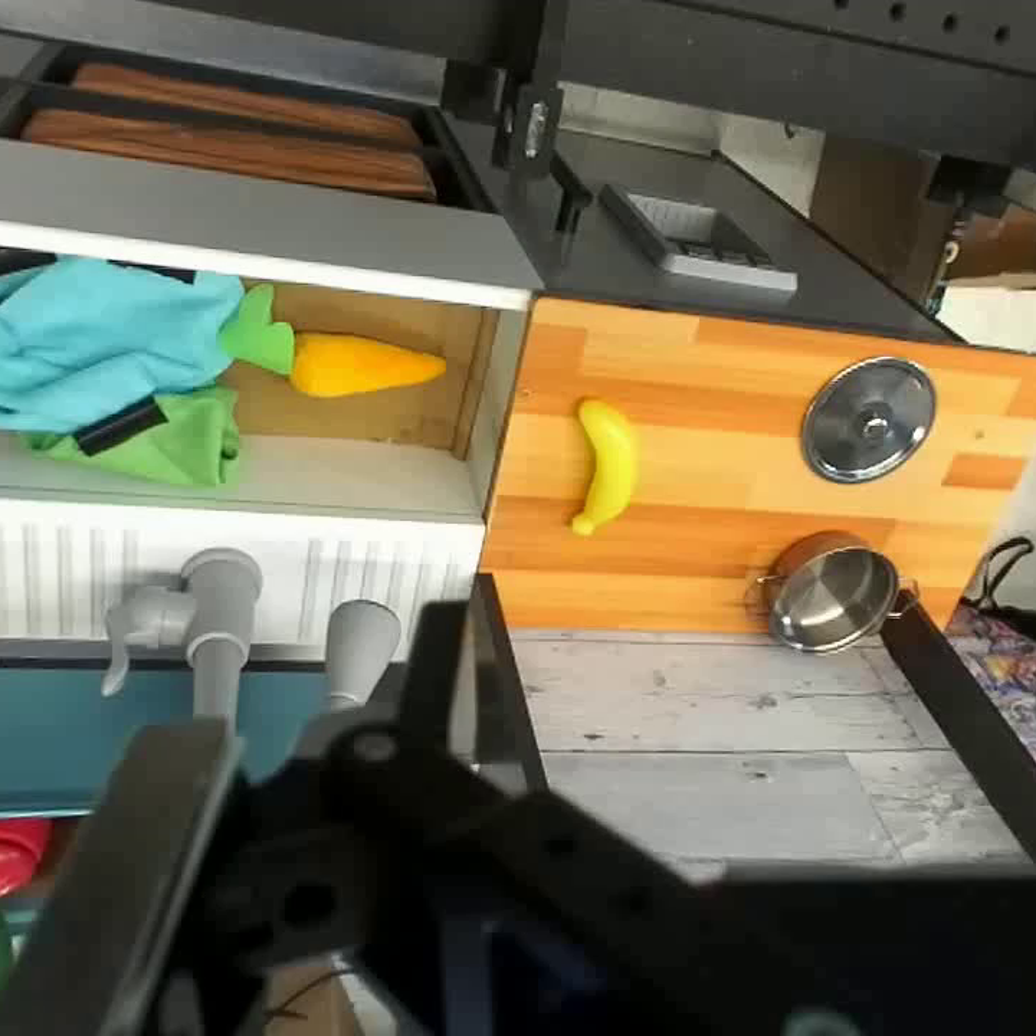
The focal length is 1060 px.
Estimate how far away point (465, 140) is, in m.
0.993
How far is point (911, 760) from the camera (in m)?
0.725
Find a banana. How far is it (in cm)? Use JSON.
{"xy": [606, 426], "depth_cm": 65.4}
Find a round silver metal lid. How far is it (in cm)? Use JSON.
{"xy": [868, 419], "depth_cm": 71.0}
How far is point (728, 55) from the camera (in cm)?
44.1
